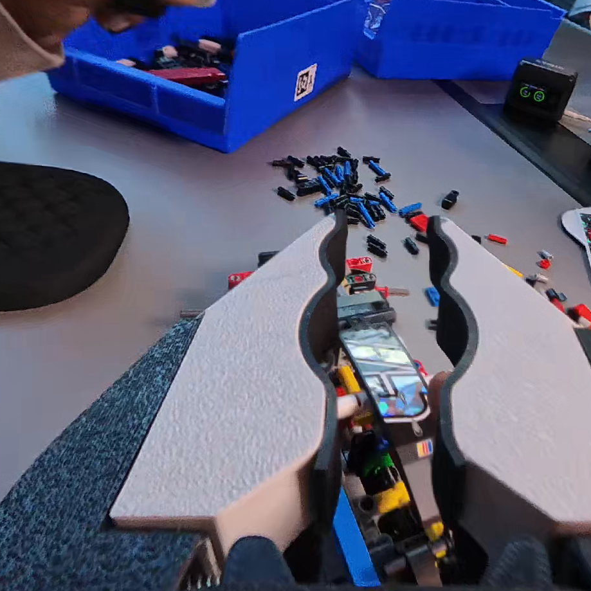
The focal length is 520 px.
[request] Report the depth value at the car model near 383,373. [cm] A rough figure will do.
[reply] 20 cm
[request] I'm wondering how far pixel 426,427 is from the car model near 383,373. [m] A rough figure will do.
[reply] 0.03 m
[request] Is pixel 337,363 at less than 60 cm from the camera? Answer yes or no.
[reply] Yes
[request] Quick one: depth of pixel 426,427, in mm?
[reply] 186 mm
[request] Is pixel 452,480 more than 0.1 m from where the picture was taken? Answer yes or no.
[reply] No
